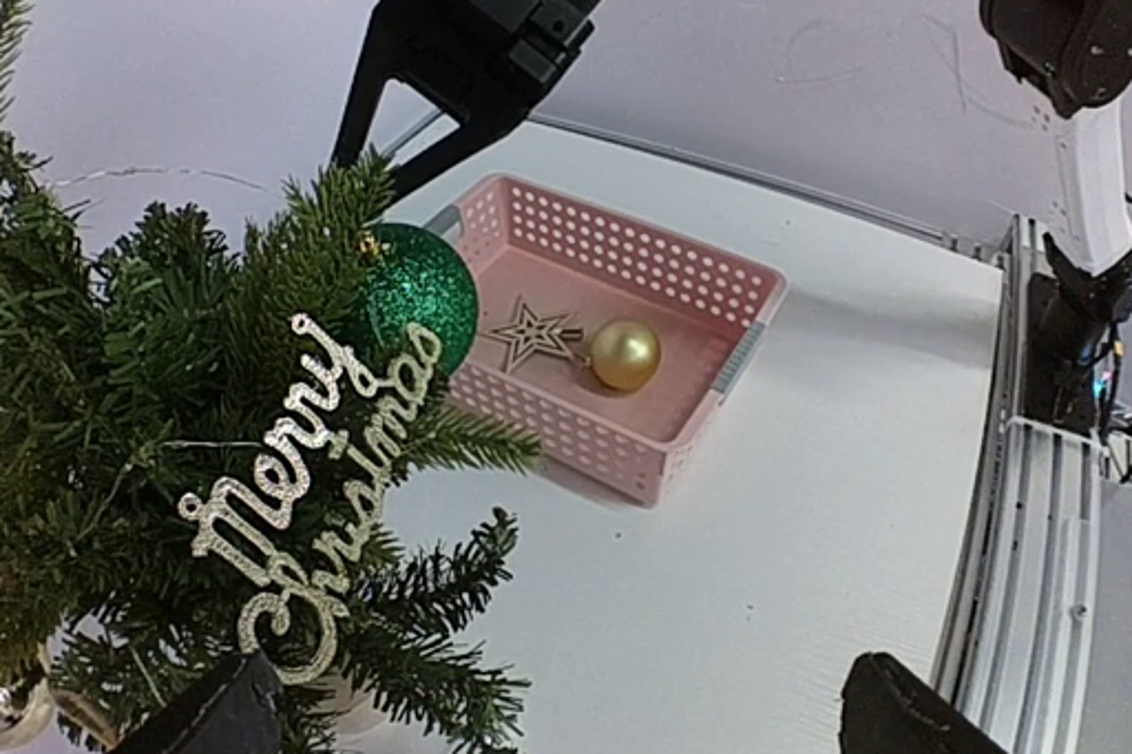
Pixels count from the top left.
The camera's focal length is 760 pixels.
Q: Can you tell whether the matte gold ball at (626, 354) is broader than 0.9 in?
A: yes
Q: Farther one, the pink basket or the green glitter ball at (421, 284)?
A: the pink basket
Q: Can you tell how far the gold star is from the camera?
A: 25.8 in
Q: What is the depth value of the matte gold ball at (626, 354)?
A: 23.2 in
